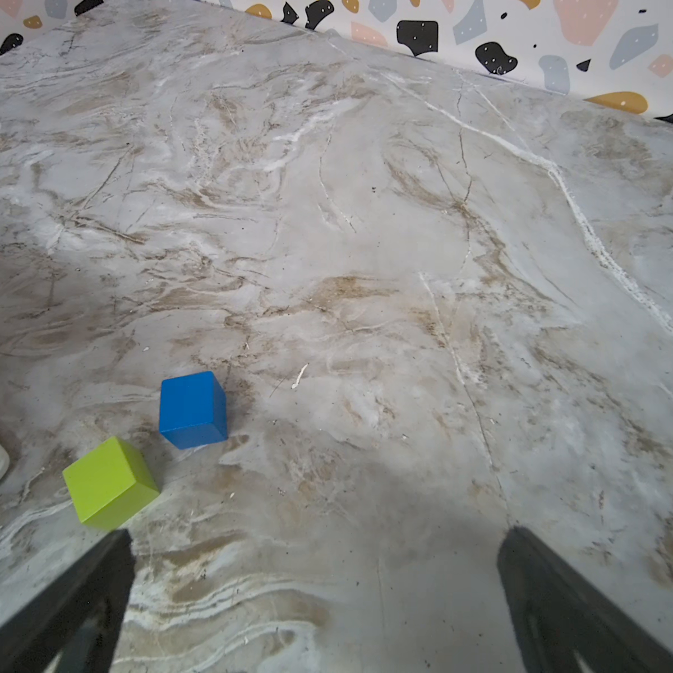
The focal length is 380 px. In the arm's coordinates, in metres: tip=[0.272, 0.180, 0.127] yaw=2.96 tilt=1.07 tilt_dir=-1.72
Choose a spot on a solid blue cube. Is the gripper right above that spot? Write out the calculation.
Solid blue cube: pixel (194, 398)
Spot straight below the gripper: (328, 579)
Error right in the picture ~ -0.072 m
Error up in the picture ~ 0.079 m
Picture right, in the arm's axes = (cos(yaw), sin(yaw)) = (cos(2.96), sin(2.96)) = (-0.984, 0.181)
Picture up, in the arm's axes = (-sin(yaw), cos(yaw)) = (-0.181, -0.984)
Move = error right * picture right + error up * picture up = -0.072 * (-0.984, 0.181) + 0.079 * (-0.181, -0.984) = (0.057, -0.091) m
Target = tip + move = (0.272, 0.180) + (0.057, -0.091) = (0.329, 0.089) m
Length of the move = sqrt(0.057**2 + (-0.091)**2) = 0.107 m
Lined up (within 0.02 m)? 0.107 >= 0.02, so no
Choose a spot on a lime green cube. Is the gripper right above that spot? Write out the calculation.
Lime green cube: pixel (108, 480)
Spot straight below the gripper: (328, 579)
Error right in the picture ~ -0.109 m
Error up in the picture ~ 0.039 m
Picture right, in the arm's axes = (cos(yaw), sin(yaw)) = (cos(2.96), sin(2.96)) = (-0.984, 0.181)
Picture up, in the arm's axes = (-sin(yaw), cos(yaw)) = (-0.181, -0.984)
Move = error right * picture right + error up * picture up = -0.109 * (-0.984, 0.181) + 0.039 * (-0.181, -0.984) = (0.100, -0.058) m
Target = tip + move = (0.272, 0.180) + (0.100, -0.058) = (0.372, 0.122) m
Length of the move = sqrt(0.100**2 + (-0.058)**2) = 0.116 m
Lined up (within 0.02 m)? 0.116 >= 0.02, so no
